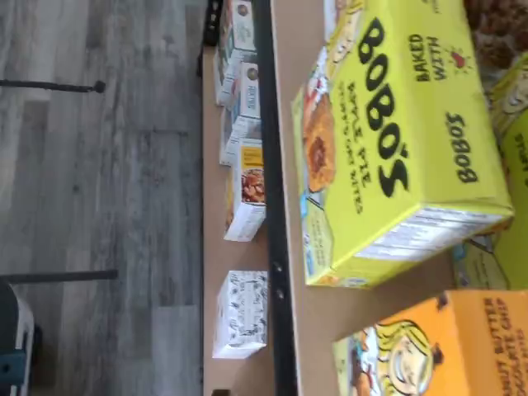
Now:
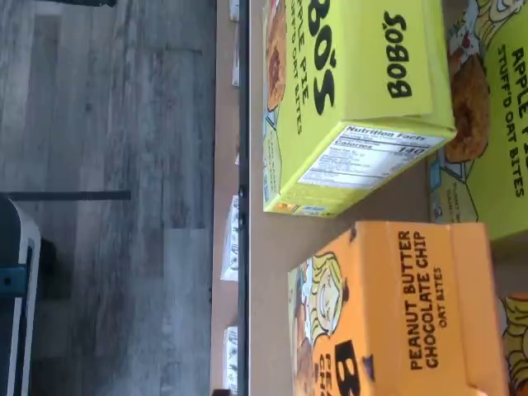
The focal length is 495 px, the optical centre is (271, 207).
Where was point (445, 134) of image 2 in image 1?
[507, 212]
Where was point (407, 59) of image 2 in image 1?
[470, 151]
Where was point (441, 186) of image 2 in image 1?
[467, 256]
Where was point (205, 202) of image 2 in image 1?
[194, 279]
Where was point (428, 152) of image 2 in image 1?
[484, 227]
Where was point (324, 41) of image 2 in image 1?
[391, 136]
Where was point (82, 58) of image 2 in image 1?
[71, 140]
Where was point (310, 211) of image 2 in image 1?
[351, 283]
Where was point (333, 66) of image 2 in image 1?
[405, 157]
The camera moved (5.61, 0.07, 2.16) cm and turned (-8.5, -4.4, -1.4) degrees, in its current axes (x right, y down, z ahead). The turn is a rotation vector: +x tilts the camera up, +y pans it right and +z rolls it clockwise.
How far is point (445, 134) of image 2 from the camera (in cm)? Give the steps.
Same point in image 1: (507, 212)
Lens distortion: small
With the camera's turn undone = (507, 212) rotated by (8.5, 4.4, 1.4) degrees = (559, 143)
Shift in x = 559 − 445 = 114 px
Pixels from centre = 559 − 271 = 288 px
Depth = (focal length × move right − pixels from centre × move ahead) / shift = (495 × 5.61 − 288 × 2.16) / 114 = (2776.95 − 622.08) / 114 = 2154.87 / 114 = 18.9 cm
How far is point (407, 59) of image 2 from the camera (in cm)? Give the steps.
Same point in image 1: (470, 151)
Lens distortion: small
With the camera's turn undone = (470, 151) rotated by (8.5, 4.4, 1.4) degrees = (525, 77)
Shift in x = 525 − 407 = 118 px
Pixels from centre = 525 − 271 = 254 px
Depth = (focal length × move right − pixels from centre × move ahead) / shift = (495 × 5.61 − 254 × 2.16) / 118 = (2776.95 − 548.64) / 118 = 2228.31 / 118 = 18.9 cm
